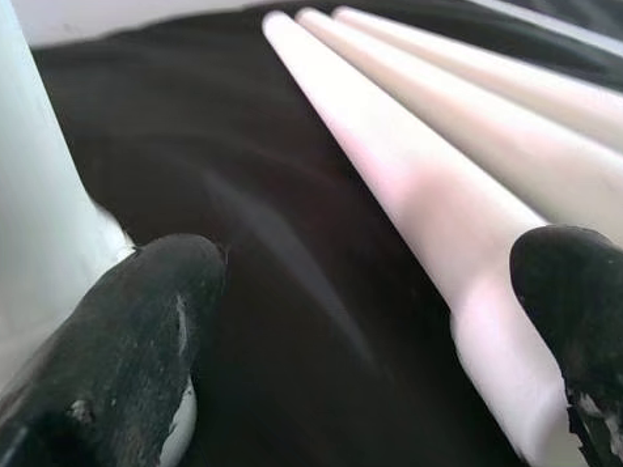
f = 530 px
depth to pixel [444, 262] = 5 inches.
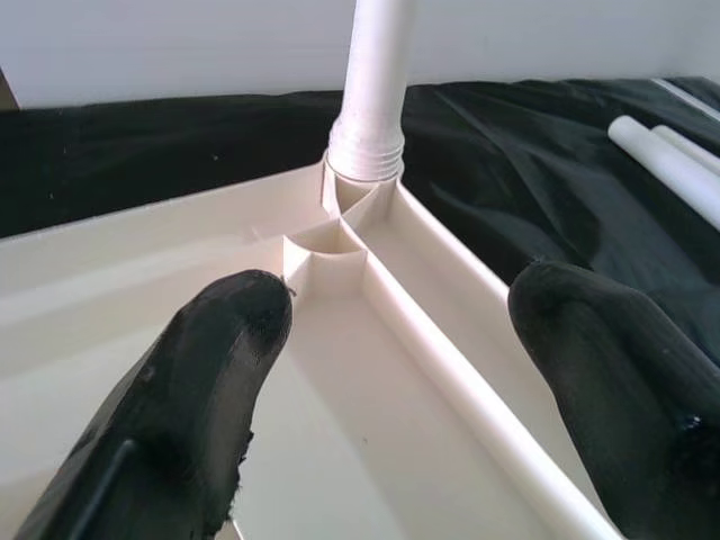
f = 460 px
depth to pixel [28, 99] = 13 inches.
